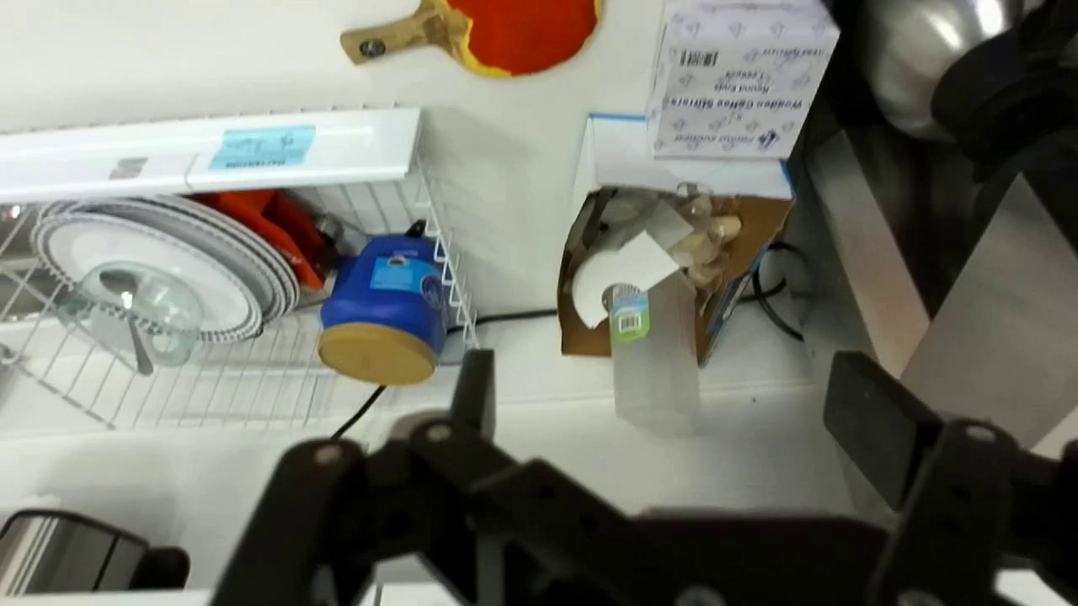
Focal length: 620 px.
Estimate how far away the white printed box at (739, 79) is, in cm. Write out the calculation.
Real size ≈ 15.6 cm
Edges: (654, 79), (820, 79)
Size in the image = 820 - 654 = 166 px
Depth = focal length * real size / size in the image = 620 * 15.6 / 166 = 58.3 cm
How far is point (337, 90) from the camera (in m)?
0.645
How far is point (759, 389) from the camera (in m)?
0.896
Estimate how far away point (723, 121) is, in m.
0.626
